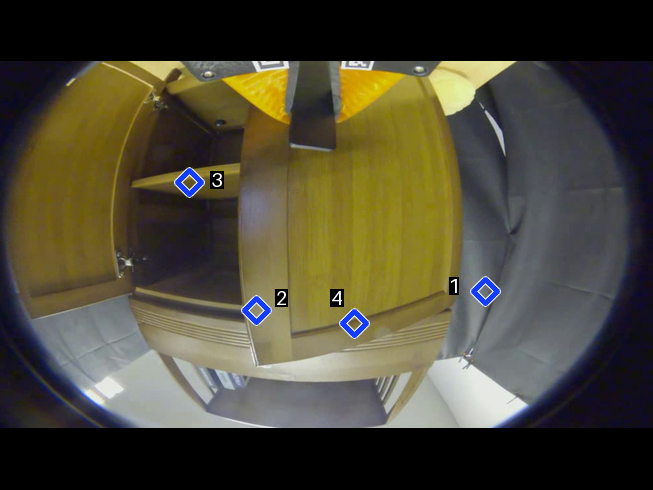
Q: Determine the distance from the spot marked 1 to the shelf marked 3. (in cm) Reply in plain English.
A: About 128.5 cm.
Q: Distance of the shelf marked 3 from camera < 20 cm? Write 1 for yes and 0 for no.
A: 0
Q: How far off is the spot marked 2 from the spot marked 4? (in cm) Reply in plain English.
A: Estimated: 8.7 cm.
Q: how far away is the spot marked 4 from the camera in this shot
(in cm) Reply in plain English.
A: Estimated at 17.6 cm.
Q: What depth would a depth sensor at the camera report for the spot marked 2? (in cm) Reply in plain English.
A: The spot marked 2 sits about 14.5 cm away.
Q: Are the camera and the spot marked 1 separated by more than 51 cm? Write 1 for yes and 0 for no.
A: 1
